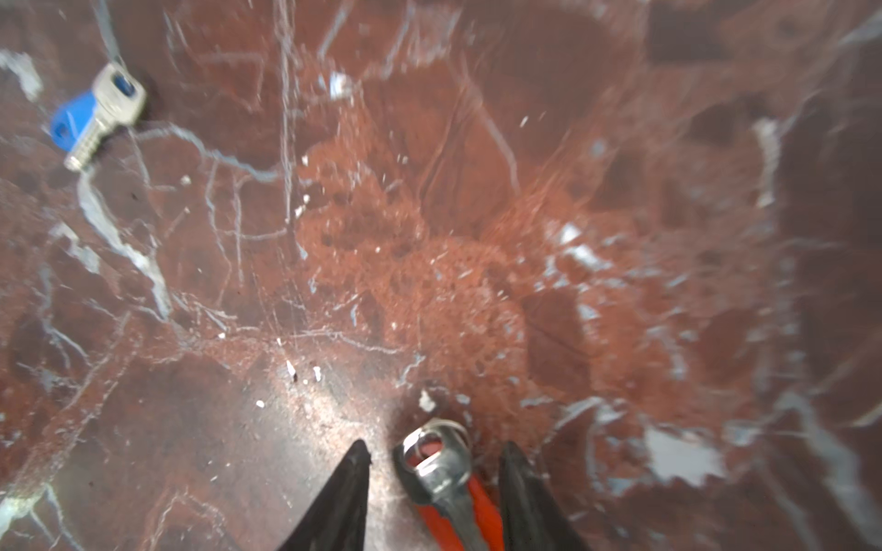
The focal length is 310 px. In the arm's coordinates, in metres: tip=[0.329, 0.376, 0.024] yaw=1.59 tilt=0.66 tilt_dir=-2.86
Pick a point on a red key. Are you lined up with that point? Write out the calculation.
Red key: pixel (441, 476)
Spot straight below the gripper: (430, 447)
Error right in the image ≈ 0.004 m
Error up in the image ≈ -0.008 m
Image right, in the arm's axes = (cos(yaw), sin(yaw)) = (cos(1.59), sin(1.59)) = (-0.019, 1.000)
Image up, in the arm's axes = (-sin(yaw), cos(yaw)) = (-1.000, -0.019)
Move = error right · image right + error up · image up = 0.004 · (-0.019, 1.000) + (-0.008) · (-1.000, -0.019) = (0.008, 0.004) m
New position = tip + move = (0.329, 0.376) + (0.008, 0.004) = (0.337, 0.380) m
Length of the move = √(0.008² + 0.004²) = 0.009 m
Lined up (within 0.02 m)? 0.009 < 0.02, so yes
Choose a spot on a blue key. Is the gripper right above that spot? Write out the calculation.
Blue key: pixel (96, 119)
Spot straight below the gripper: (430, 447)
Error right in the image ≈ -0.160 m
Error up in the image ≈ 0.128 m
Image right, in the arm's axes = (cos(yaw), sin(yaw)) = (cos(1.59), sin(1.59)) = (-0.019, 1.000)
Image up, in the arm's axes = (-sin(yaw), cos(yaw)) = (-1.000, -0.019)
Move = error right · image right + error up · image up = -0.160 · (-0.019, 1.000) + 0.128 · (-1.000, -0.019) = (-0.125, -0.162) m
New position = tip + move = (0.329, 0.376) + (-0.125, -0.162) = (0.204, 0.214) m
Length of the move = √((-0.125)² + (-0.162)²) = 0.205 m
Lined up (within 0.02 m)? 0.205 ≥ 0.02, so no
